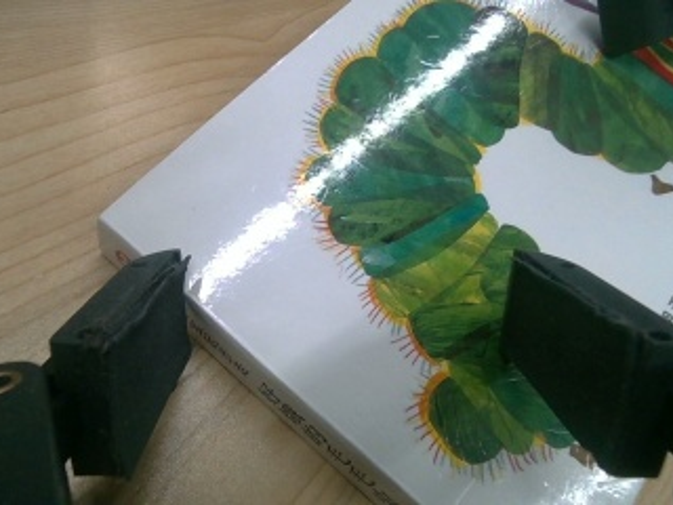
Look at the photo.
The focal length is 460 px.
Are the camera and the point at (653, 314) separated by more than 10cm? Reply YES or NO. -> NO
Need the closer of the point at (564, 289) and the point at (1, 51) to the camera. Reply in plain English. -> In the comparison between the point at (564, 289) and the point at (1, 51), the closer to the camera is the point at (564, 289).
So how far away from us is the point at (594, 251) in this picture? Reply in plain English. -> From where the picture was taken, the point at (594, 251) is about 11.6cm away.
